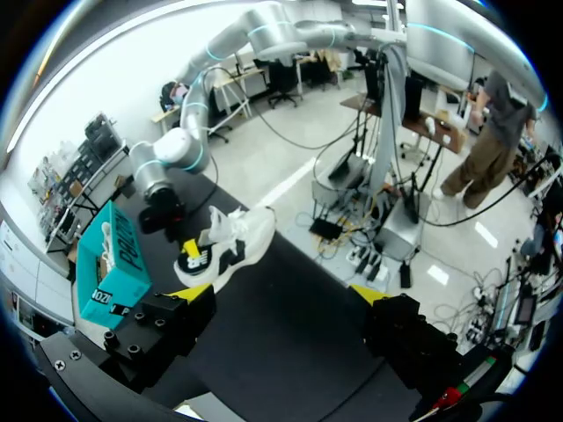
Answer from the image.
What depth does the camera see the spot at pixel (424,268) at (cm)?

100.1 centimeters

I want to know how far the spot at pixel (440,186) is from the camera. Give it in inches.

53.9 inches

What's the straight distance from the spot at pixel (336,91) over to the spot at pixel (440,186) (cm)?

302.1 centimeters

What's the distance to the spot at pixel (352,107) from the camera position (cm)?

95.9 centimeters

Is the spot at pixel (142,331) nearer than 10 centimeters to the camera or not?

Yes

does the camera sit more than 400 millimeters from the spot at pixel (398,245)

Yes

